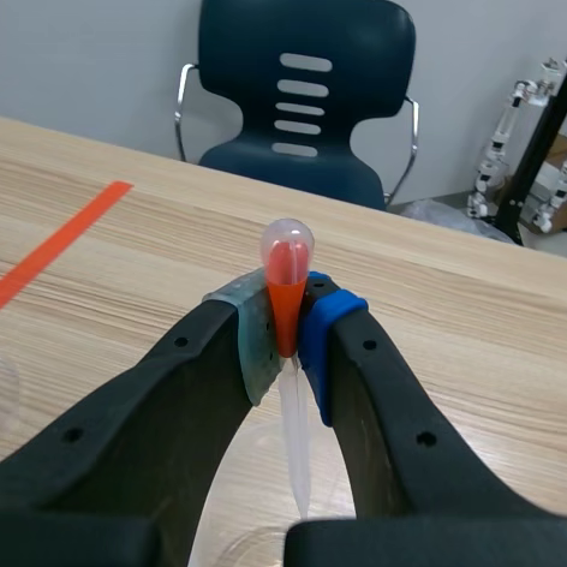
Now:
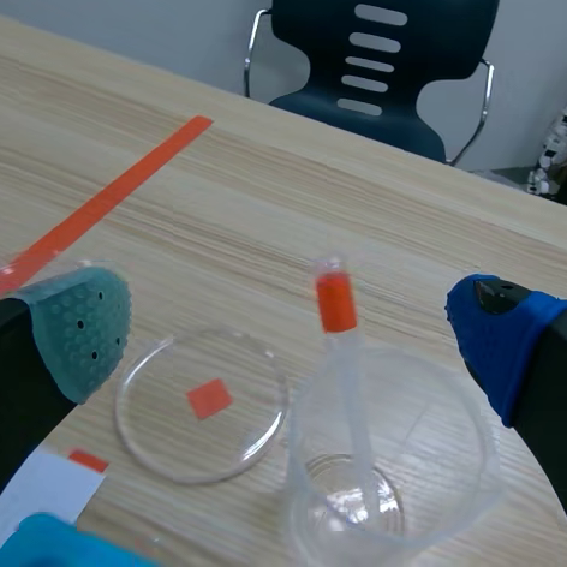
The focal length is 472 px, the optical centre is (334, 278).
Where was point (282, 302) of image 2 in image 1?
hidden
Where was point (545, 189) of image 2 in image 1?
[485, 211]
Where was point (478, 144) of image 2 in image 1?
[416, 175]
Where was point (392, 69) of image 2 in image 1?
[322, 112]
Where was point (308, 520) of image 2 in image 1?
out of view
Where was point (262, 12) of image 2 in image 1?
[189, 67]
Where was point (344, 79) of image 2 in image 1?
[277, 124]
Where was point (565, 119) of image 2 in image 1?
[494, 145]
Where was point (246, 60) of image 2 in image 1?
[176, 114]
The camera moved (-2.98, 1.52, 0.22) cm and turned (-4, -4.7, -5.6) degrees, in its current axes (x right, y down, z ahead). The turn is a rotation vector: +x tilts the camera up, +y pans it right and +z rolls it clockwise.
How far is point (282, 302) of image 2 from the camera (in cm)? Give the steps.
Same point in image 1: hidden, so can't triangulate
Depth ≈ 32.6 cm
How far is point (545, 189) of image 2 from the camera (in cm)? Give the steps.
Same point in image 1: (485, 211)
Lens distortion: small
With the camera's turn undone = (485, 211) rotated by (4, 4.7, 5.6) degrees = (539, 192)
Parallax in x = 539 - 545 = -6 px, too small to triangulate
Depth ≈ 171.5 cm
